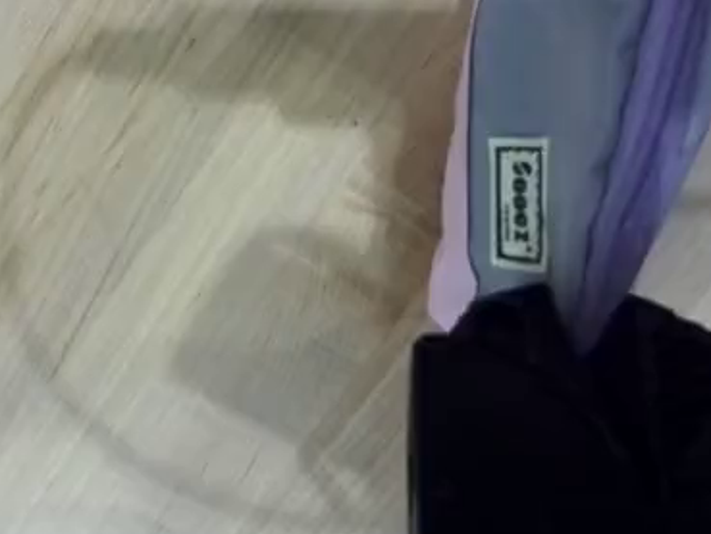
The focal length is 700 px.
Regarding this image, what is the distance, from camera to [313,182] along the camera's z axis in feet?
0.836

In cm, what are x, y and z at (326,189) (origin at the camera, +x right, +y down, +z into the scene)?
(-1.0, -2.8, 25.5)

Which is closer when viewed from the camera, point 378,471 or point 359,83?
point 359,83

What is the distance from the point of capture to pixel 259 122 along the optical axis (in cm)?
25.1

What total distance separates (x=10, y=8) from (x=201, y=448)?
0.169m

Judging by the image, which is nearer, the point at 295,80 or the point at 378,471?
the point at 295,80

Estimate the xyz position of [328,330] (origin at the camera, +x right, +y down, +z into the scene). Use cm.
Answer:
(-1.0, 2.4, 26.5)

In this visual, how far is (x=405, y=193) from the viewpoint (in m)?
0.256

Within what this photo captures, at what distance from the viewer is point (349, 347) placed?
0.267m

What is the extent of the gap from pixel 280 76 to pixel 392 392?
12.4 cm

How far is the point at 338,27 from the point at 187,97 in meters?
0.058

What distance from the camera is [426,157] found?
0.832 ft

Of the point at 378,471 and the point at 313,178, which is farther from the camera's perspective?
the point at 378,471

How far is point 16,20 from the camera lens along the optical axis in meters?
0.243

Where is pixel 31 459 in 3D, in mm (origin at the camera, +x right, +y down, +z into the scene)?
(-121, 72, 273)

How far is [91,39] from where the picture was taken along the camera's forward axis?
0.245m

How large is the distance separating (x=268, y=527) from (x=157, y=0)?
199 millimetres

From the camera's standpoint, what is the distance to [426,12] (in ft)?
0.801

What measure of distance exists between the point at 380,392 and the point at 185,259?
0.088 m

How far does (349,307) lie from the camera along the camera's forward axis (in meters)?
0.264

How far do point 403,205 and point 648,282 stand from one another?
99mm
